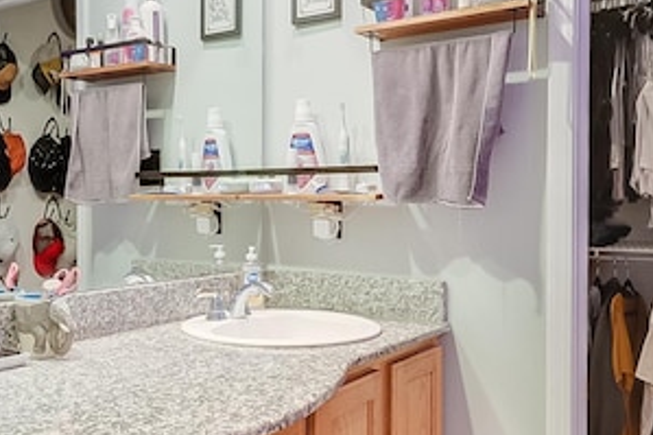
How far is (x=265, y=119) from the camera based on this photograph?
2.21 metres

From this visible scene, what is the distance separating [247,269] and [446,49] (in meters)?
0.78

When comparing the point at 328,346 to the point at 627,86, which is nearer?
the point at 328,346

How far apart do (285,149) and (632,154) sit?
5.00 feet

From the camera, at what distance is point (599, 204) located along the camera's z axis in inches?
121

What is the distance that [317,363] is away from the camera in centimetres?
144

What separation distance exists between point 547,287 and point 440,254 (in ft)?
0.93

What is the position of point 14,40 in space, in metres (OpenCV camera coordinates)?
(-0.70, -0.40, 1.50)

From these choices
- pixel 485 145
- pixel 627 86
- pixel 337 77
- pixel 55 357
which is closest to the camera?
pixel 55 357

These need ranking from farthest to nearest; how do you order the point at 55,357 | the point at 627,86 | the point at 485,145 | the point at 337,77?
the point at 627,86 → the point at 337,77 → the point at 485,145 → the point at 55,357

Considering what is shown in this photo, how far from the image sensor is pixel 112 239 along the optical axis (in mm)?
1785

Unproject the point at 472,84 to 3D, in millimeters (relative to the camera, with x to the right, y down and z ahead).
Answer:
(349, -327, 1812)

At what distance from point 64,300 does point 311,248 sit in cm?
84

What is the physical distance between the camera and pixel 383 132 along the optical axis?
191 cm

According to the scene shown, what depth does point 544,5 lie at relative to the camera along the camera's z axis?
1.79 m

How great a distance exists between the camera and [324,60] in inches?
83.7

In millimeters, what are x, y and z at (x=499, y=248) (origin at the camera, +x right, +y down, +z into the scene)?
(429, 80, 1880)

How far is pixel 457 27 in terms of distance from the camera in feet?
6.16

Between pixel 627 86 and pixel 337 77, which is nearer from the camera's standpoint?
pixel 337 77

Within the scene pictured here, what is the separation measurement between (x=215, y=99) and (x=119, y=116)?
369mm

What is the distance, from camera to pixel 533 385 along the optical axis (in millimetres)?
1840

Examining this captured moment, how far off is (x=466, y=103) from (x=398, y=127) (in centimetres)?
18
